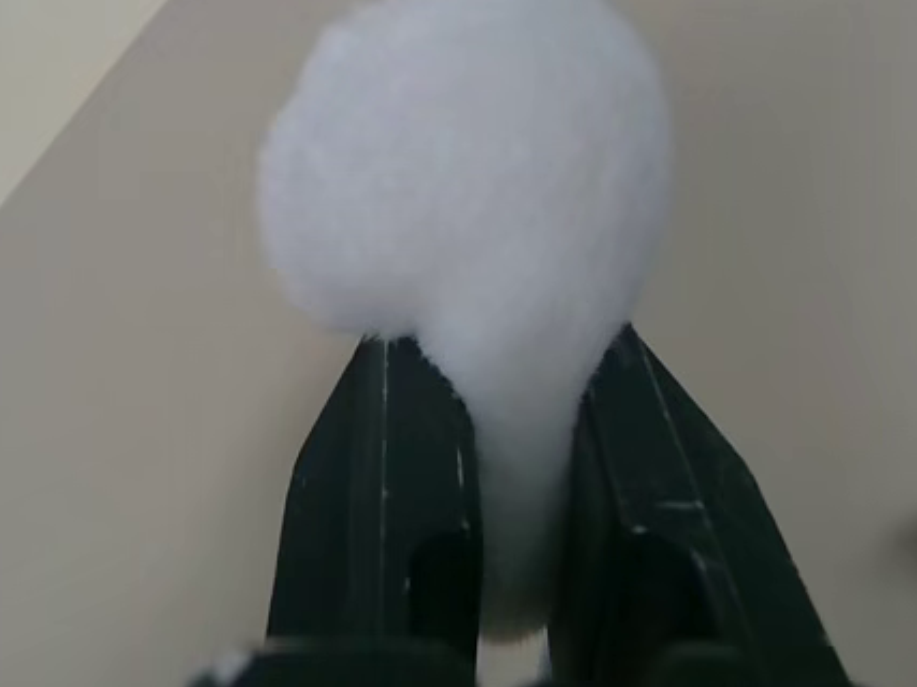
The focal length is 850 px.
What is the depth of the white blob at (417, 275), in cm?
7.4
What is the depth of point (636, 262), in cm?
7.1
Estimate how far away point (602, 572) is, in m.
0.06
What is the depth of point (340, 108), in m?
0.07
